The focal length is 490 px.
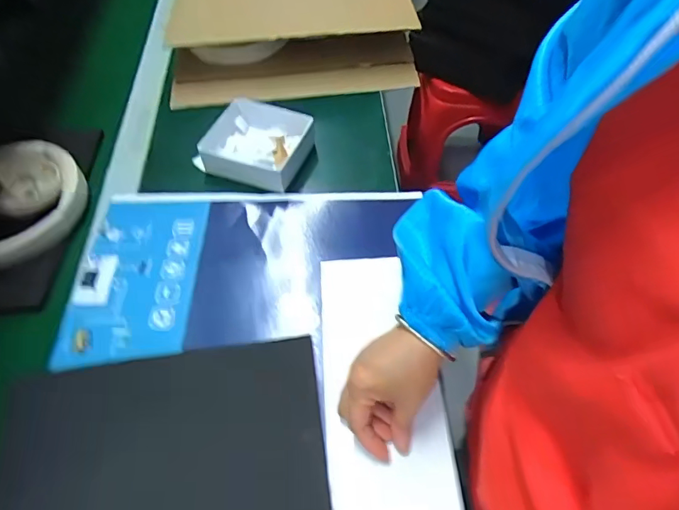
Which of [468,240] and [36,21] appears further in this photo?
[36,21]

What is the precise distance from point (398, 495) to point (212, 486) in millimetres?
144

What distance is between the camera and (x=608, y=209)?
18.8 centimetres

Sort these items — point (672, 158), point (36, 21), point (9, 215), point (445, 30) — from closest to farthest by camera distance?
point (672, 158) < point (9, 215) < point (445, 30) < point (36, 21)

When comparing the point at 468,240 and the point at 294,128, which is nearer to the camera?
the point at 468,240

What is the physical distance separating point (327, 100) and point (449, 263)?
375 millimetres

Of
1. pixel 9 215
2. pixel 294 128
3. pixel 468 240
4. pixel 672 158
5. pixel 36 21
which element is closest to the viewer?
pixel 672 158

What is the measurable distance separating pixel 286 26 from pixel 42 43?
0.58 m

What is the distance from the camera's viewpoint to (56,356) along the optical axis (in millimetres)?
438

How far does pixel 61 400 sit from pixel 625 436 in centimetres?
39.8

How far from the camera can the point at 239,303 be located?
0.47m

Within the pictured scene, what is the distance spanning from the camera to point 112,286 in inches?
18.84

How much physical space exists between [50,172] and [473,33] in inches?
30.58

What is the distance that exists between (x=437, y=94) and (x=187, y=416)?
3.217 feet

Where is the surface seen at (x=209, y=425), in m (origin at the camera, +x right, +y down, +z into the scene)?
(-0.105, 0.138, 0.394)

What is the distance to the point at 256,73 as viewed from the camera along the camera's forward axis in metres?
0.66

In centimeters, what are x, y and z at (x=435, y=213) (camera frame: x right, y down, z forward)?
(7.4, -3.2, 37.5)

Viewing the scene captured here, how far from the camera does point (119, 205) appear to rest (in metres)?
0.54

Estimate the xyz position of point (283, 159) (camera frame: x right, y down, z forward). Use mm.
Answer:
(-65, -111, 565)

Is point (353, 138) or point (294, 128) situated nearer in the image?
point (294, 128)

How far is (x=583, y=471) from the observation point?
0.687ft

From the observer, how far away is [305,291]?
48.0 cm

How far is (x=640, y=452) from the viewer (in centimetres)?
17.3
